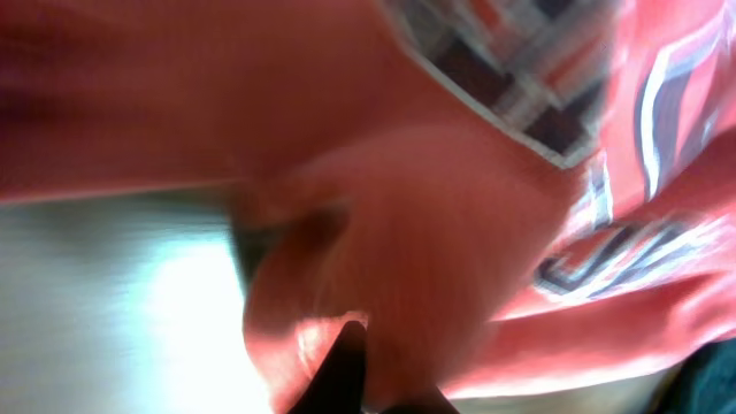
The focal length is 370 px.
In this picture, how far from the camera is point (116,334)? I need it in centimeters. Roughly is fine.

Roughly 9 centimeters.

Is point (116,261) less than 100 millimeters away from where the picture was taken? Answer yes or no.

Yes.

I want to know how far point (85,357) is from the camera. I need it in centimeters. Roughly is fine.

Roughly 9 centimeters.

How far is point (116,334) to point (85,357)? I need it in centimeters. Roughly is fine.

Roughly 1 centimeter.

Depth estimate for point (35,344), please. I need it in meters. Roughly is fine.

Roughly 0.09 meters.

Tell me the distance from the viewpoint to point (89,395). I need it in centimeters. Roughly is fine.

Roughly 10 centimeters.

